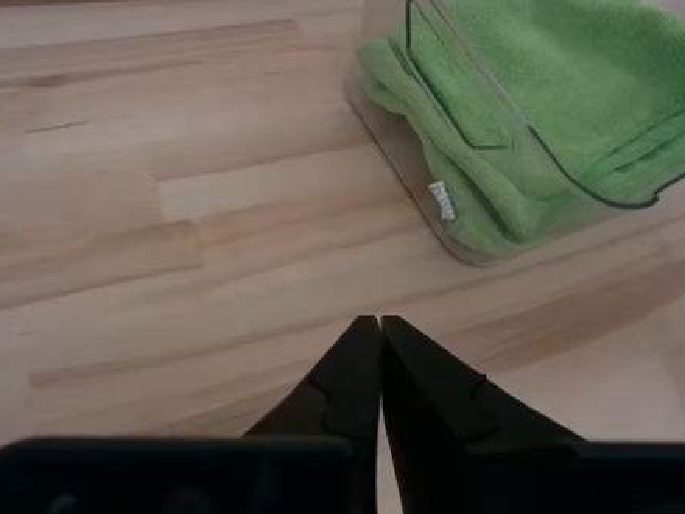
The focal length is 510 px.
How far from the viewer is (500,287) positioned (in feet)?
0.933

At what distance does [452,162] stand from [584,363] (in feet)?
0.444

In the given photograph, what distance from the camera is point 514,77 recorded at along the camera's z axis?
0.293 m

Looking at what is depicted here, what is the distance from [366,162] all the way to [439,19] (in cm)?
9.4

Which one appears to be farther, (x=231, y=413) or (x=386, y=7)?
(x=386, y=7)

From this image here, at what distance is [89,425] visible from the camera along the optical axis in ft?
0.685

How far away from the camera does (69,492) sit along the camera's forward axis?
0.116 feet

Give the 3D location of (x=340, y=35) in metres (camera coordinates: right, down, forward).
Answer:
(-0.001, -0.139, 0.316)

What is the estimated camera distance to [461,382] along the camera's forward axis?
75 millimetres

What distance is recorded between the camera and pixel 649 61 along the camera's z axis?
0.992 feet

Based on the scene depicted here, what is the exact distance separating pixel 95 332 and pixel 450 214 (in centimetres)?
18.0

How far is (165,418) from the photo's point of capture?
21.7 cm

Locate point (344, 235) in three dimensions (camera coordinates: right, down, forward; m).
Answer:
(0.001, -0.011, 0.269)

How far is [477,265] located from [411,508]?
0.711 feet

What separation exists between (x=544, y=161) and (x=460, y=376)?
22.8cm

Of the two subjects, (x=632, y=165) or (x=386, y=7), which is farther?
(x=386, y=7)

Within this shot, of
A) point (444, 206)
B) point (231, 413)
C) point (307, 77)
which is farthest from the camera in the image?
point (307, 77)

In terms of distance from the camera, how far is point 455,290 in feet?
0.906

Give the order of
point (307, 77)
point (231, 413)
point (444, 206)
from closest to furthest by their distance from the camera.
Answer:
point (231, 413) < point (444, 206) < point (307, 77)

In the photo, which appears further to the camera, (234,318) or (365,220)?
(365,220)

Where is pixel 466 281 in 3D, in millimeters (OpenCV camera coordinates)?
(69, 13, 280)

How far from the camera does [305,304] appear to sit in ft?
0.825
